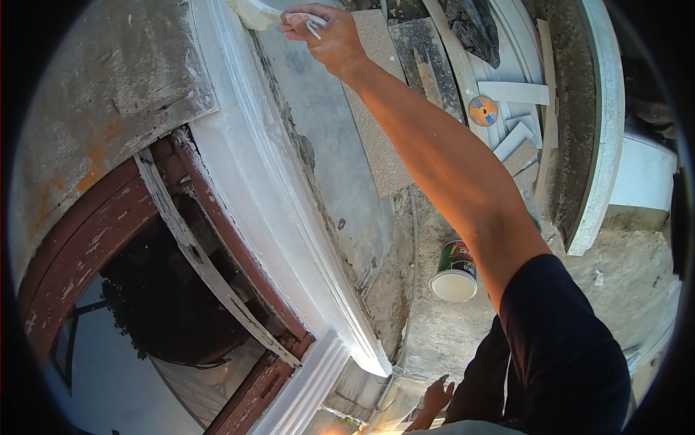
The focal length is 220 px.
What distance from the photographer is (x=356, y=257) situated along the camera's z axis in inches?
24.69

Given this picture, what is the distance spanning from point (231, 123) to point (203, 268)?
9.70 inches

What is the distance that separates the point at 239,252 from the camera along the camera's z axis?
1.285 ft

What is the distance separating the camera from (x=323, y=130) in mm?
476

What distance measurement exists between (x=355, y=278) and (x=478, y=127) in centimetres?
58.6

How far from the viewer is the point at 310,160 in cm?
45.4

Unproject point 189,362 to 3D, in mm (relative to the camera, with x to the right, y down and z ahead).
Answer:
(-631, 549, 588)

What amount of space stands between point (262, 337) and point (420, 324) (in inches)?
50.52

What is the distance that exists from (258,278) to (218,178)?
219 mm

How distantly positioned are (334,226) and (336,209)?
4.3 cm

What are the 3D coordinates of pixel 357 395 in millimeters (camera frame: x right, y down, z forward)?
(86, 1606, 1650)

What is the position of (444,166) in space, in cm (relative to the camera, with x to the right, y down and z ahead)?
(9.0, -5.5, 18.8)

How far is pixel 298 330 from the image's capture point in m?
0.54

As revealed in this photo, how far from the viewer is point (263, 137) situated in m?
0.30

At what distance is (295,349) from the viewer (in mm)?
525

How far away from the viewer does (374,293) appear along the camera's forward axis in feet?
2.43

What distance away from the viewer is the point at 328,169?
501 millimetres
